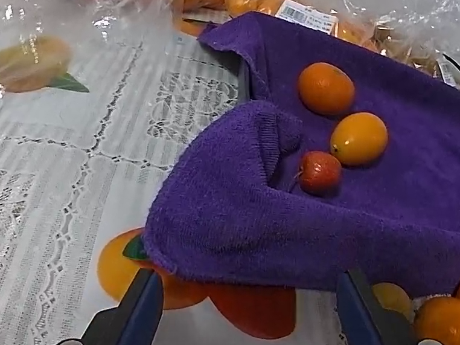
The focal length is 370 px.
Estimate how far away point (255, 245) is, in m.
0.15
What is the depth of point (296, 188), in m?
0.20
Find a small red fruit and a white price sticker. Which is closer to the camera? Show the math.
Small red fruit: pixel (321, 169), depth ~ 18.6 cm
White price sticker: pixel (287, 5), depth ~ 35.0 cm
Depths: 18.6 < 35.0
Closer: small red fruit
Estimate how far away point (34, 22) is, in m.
0.20
